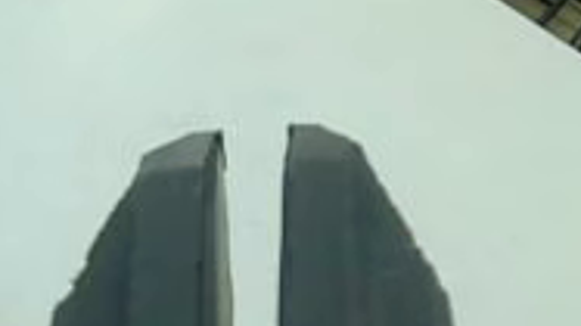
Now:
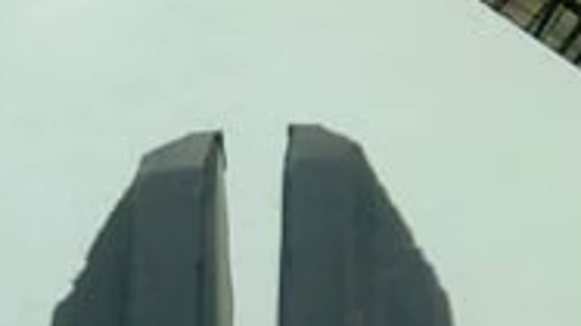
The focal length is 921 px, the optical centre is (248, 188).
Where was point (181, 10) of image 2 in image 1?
[232, 38]
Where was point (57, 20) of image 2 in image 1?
[107, 50]
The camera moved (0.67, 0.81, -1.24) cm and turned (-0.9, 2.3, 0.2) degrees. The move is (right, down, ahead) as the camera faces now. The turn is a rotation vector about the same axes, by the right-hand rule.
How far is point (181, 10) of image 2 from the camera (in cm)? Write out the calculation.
In image 1: (232, 38)
Lens distortion: small
Corrected for the turn = (232, 38) rotated by (0.9, -2.3, -0.2) degrees = (194, 23)
Parallax in x = 194 − 181 = 13 px
Pixels from centre = 194 − 248 = -54 px
Depth = (focal length × move right − pixels from centre × move ahead) ÷ parallax = (921 × 0.67 − (-54) × (-1.24)) ÷ 13 = (617.07 − 66.96) ÷ 13 = 550.11 ÷ 13 = 42.3 cm
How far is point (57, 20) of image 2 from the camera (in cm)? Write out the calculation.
In image 1: (107, 50)
Lens distortion: small
Corrected for the turn = (107, 50) rotated by (0.9, -2.3, -0.2) degrees = (68, 35)
Parallax in y = 35 − 20 = 15 px
Pixels from centre = 35 − 188 = -153 px
Depth = (focal length × move down − pixels from centre × move ahead) ÷ parallax = (921 × 0.81 − (-153) × (-1.24)) ÷ 15 = (746.01 − 189.72) ÷ 15 = 556.29 ÷ 15 = 37.1 cm
